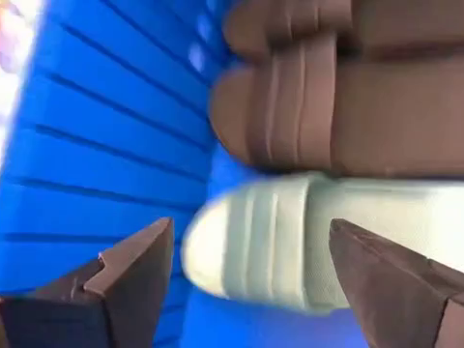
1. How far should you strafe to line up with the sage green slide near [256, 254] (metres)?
Close to 0.013 metres to the right.
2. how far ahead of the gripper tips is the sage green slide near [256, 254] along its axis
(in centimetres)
9.8 centimetres more.
